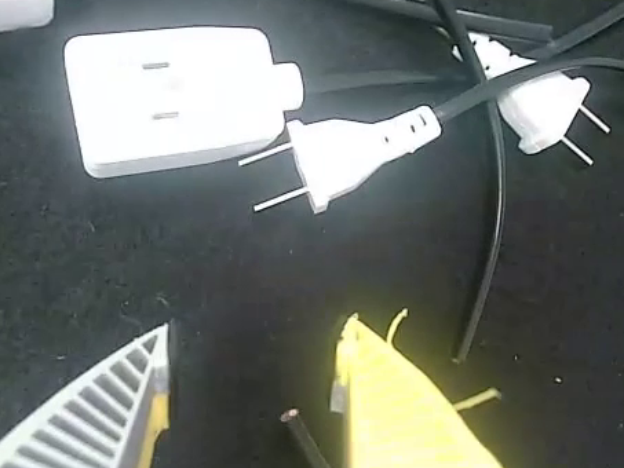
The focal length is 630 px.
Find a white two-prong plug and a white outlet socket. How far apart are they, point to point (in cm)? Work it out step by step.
White two-prong plug: pixel (349, 157), depth ≈ 16.0 cm
White outlet socket: pixel (168, 99), depth ≈ 14.7 cm
Difference across the image ≈ 4.6 cm
Depth difference = 16.0 - 14.7 = 1.3 cm
Straight-line distance = √(difference across the image² + depth difference²) = √(4.6² + 1.3²) = 4.8 cm
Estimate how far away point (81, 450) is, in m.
0.09
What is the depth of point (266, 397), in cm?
16.7
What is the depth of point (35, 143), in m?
0.16
